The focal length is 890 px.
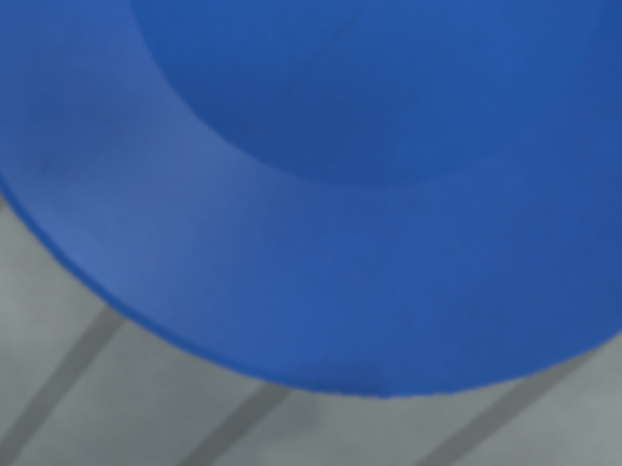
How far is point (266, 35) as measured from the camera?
0.16 meters

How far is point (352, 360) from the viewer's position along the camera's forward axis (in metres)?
0.17

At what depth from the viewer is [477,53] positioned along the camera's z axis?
6.03 inches

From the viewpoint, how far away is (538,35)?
149 mm

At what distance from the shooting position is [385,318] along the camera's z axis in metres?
0.17

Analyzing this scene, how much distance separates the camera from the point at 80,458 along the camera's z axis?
0.23 meters
